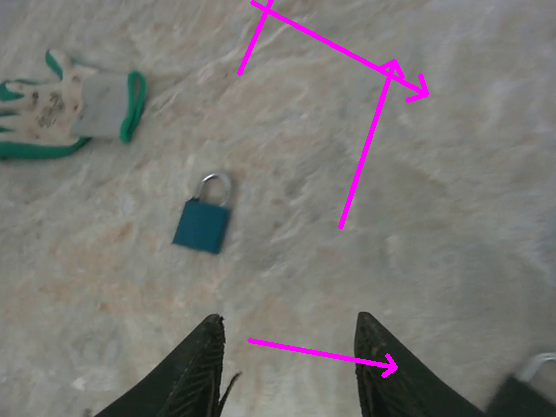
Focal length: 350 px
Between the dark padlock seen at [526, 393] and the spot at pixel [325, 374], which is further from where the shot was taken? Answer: spot at pixel [325, 374]
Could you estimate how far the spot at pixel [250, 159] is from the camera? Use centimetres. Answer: 27.2
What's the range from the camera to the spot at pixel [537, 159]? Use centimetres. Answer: 20.5
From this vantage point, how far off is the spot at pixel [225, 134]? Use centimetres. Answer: 28.8
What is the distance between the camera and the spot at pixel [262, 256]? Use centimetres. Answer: 24.2
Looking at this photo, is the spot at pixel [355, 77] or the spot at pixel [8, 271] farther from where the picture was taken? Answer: spot at pixel [8, 271]
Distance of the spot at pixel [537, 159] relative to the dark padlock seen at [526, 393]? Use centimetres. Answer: 13.1
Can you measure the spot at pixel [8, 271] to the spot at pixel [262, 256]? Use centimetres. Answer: 25.1
